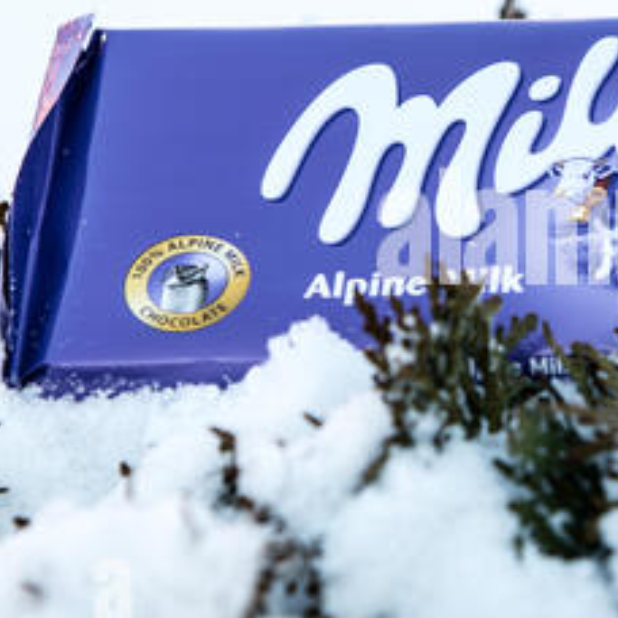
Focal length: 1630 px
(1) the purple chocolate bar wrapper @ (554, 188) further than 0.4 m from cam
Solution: Nope.
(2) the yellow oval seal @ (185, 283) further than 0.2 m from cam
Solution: Yep.
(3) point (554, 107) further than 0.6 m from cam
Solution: Nope.
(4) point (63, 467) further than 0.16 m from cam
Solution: Yep.
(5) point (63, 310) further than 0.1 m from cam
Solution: Yep.
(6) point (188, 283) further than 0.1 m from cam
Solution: Yep.
